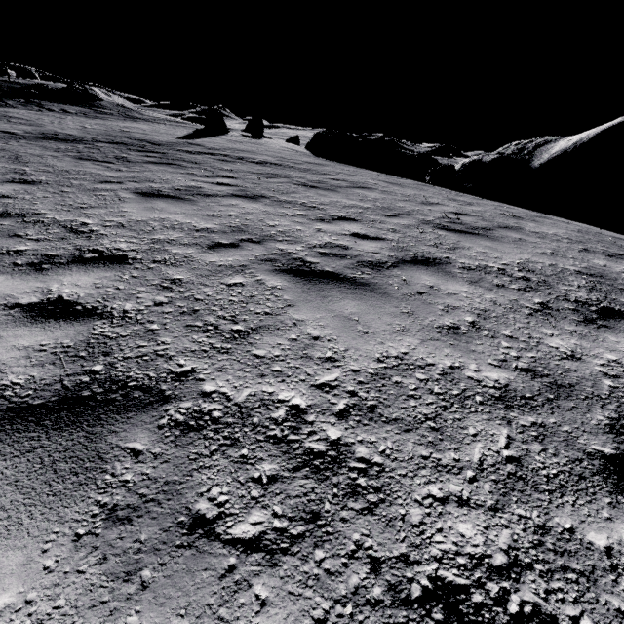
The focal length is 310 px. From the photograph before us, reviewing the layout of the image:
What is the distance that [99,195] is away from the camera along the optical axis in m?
5.42

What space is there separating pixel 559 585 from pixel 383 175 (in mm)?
13607

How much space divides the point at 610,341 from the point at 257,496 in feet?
12.0

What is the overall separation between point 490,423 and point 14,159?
10389 mm

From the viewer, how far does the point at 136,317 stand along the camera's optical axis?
8.16ft

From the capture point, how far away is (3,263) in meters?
2.99

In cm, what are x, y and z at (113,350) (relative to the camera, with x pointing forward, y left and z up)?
(213, 135, -26)

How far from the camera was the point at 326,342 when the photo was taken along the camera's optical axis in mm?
2484

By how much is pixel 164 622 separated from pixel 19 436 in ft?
3.76

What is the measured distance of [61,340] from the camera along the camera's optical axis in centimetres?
215

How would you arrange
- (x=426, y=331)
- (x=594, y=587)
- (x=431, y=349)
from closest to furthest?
(x=594, y=587) < (x=431, y=349) < (x=426, y=331)

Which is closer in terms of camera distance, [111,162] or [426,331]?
[426,331]

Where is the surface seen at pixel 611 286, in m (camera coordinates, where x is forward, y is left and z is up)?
(4.59, -4.41, 0.38)

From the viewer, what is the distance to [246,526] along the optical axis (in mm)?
1306

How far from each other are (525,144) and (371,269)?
2381 cm

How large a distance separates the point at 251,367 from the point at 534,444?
181 centimetres

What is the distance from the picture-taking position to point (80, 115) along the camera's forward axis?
18203mm

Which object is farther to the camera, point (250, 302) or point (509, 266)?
point (509, 266)

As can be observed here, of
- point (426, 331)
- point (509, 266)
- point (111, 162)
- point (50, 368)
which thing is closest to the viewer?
point (50, 368)

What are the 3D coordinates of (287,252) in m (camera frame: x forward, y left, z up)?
(4.11, 0.33, 0.79)

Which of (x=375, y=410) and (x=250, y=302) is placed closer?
(x=375, y=410)

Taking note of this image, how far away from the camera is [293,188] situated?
802 cm

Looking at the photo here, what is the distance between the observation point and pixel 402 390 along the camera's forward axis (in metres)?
2.11
